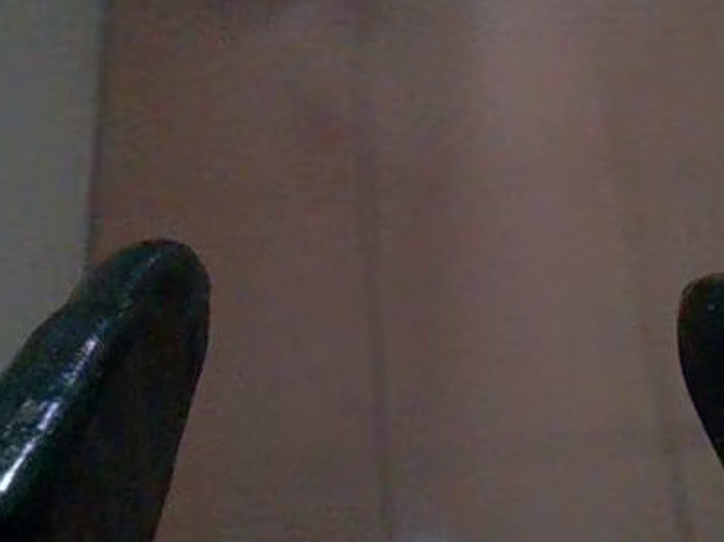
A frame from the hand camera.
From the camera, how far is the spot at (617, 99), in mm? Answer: ~788 millimeters
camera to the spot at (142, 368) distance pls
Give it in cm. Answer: ~7.6 centimeters
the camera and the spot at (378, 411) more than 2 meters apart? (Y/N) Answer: N
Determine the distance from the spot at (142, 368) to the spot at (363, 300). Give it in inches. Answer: ~25.9 inches
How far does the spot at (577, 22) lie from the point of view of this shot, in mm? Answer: ~808 millimeters
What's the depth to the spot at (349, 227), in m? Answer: ~0.758 meters
